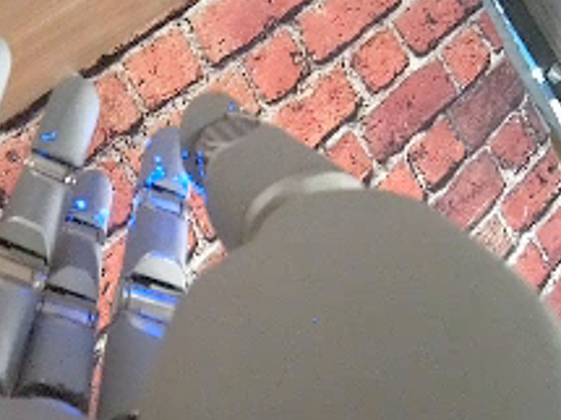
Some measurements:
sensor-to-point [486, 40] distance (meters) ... 0.948
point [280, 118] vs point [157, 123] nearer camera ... point [157, 123]
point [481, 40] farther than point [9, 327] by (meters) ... 0.840
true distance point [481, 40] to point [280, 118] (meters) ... 0.369
